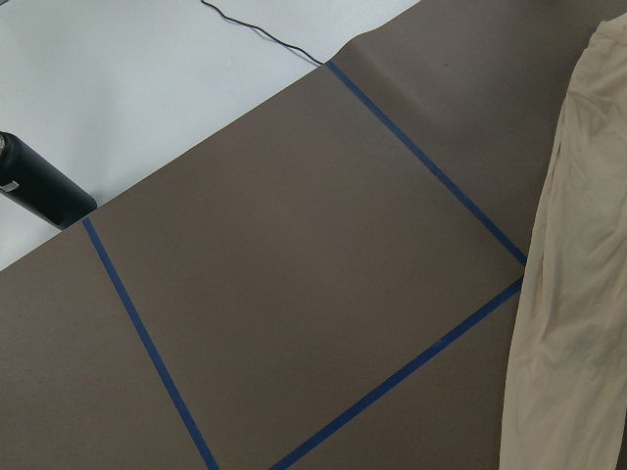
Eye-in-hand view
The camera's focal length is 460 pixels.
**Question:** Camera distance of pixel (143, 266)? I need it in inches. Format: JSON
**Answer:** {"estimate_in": 22.5}

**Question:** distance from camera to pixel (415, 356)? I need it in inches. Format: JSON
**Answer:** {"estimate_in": 19.2}

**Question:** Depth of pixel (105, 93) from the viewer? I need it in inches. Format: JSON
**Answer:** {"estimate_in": 32.8}

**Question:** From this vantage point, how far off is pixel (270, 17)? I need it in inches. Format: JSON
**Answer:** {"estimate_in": 33.5}

